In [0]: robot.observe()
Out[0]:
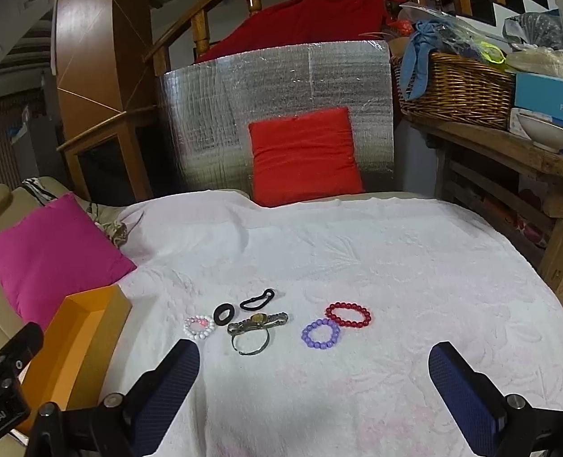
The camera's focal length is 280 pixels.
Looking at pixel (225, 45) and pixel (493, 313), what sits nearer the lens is pixel (493, 313).
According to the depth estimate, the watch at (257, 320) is 44.0 centimetres from the camera.
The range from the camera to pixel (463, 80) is 58.3 centimetres.
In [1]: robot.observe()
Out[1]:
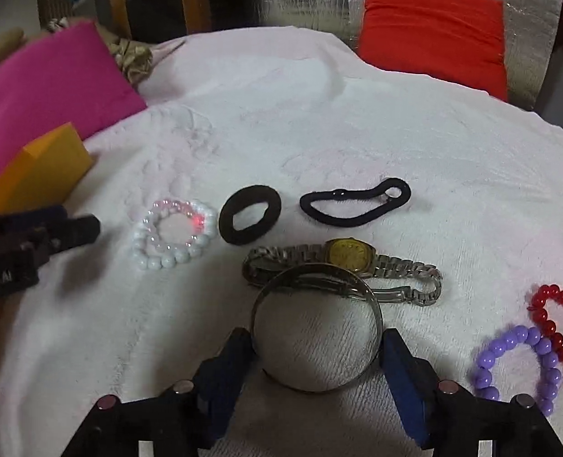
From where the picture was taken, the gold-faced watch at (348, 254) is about 14.0 centimetres away.
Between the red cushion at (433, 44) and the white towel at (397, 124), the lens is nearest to the white towel.
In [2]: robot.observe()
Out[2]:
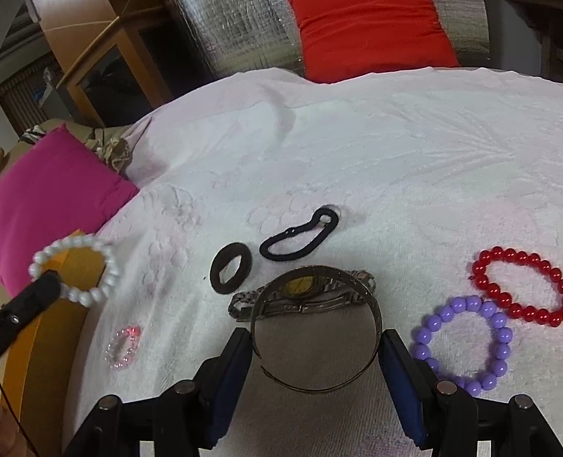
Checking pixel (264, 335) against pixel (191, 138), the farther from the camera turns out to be pixel (191, 138).
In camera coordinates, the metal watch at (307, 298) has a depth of 17.5 centimetres.
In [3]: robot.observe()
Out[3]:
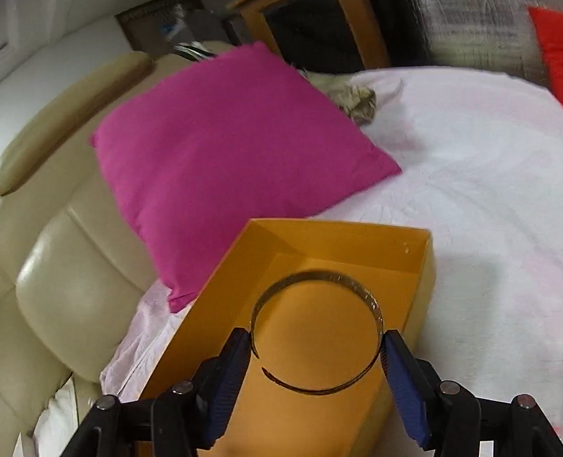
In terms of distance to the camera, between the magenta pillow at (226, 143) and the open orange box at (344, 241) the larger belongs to the magenta pillow.
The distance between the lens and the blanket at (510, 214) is 22.7 centimetres.
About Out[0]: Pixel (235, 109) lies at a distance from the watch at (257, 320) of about 94.8 centimetres.
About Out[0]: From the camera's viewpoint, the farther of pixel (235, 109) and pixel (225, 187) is pixel (225, 187).
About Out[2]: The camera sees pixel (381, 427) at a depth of 10.3 centimetres.
